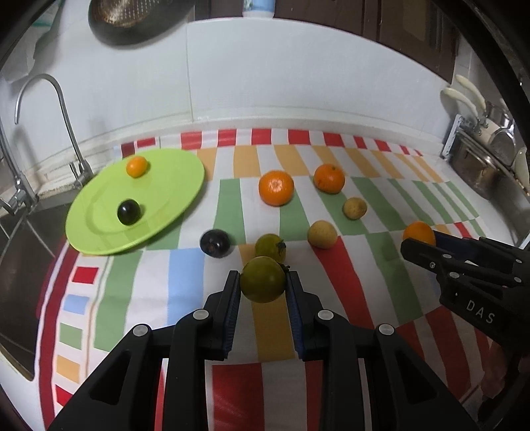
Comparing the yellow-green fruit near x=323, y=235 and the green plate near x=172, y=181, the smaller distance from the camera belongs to the yellow-green fruit.
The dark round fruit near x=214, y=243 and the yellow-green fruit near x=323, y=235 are 9.9 cm apart.
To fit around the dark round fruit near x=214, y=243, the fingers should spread 2.7 cm.
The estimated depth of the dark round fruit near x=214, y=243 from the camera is 17.1 cm.
